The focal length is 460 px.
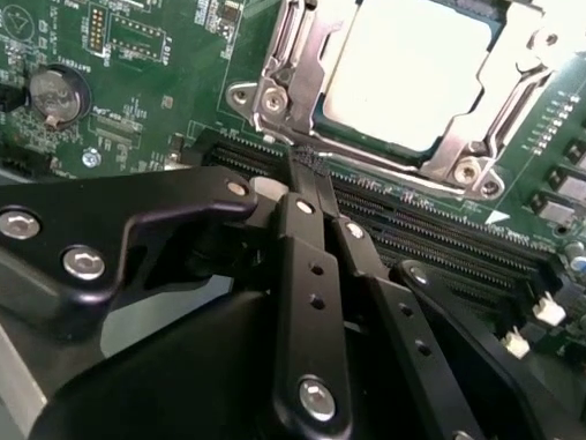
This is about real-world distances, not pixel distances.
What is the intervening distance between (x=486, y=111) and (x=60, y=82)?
146mm

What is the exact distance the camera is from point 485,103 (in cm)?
14.3

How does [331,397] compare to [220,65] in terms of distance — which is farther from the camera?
[220,65]

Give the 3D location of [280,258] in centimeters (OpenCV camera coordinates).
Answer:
(-0.3, 0.8, 10.0)

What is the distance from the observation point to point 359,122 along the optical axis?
14.9 centimetres

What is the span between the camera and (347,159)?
16.3cm

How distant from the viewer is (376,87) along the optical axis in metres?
0.142

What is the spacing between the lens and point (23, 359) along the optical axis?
65 millimetres

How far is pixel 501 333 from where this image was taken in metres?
0.186

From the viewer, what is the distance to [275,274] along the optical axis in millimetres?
100

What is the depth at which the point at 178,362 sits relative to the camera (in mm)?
70

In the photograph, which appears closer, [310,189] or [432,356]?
[432,356]

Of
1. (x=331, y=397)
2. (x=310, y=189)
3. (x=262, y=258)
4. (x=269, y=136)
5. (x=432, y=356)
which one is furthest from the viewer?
(x=269, y=136)

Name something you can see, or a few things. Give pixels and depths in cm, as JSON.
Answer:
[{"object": "green motherboard", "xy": [165, 54], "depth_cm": 15.4}, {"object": "coin battery", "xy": [55, 96], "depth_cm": 16.2}, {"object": "cpu cover", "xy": [498, 122], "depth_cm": 14.7}]

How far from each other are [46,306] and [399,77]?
11.5 cm

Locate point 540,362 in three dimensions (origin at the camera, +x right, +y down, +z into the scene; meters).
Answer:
(0.105, 0.060, 0.202)

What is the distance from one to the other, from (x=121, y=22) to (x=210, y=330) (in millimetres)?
120

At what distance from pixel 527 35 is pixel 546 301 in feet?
0.303
